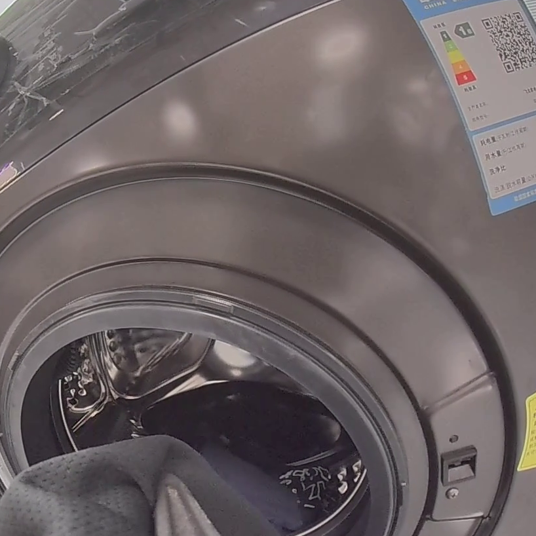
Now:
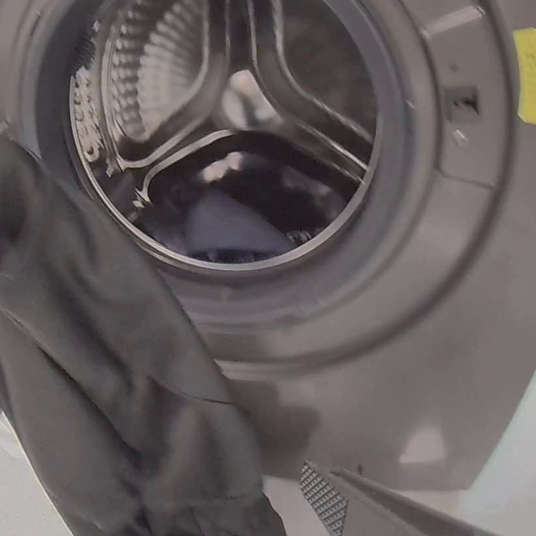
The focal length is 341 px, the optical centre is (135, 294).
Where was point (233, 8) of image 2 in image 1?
hidden
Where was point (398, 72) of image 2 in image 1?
[391, 457]
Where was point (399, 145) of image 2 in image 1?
[389, 513]
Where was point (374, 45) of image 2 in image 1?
[368, 439]
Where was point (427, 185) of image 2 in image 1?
[415, 531]
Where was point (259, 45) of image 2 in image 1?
hidden
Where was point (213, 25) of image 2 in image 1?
hidden
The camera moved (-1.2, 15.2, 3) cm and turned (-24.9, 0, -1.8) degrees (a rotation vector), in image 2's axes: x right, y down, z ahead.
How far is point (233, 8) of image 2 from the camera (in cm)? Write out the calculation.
Same point in image 1: hidden, so can't triangulate
Depth by eye ≈ 36.0 cm
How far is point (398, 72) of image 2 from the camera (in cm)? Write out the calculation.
Same point in image 1: (391, 457)
Lens distortion: too large to triangulate
Depth by eye ≈ 14.4 cm
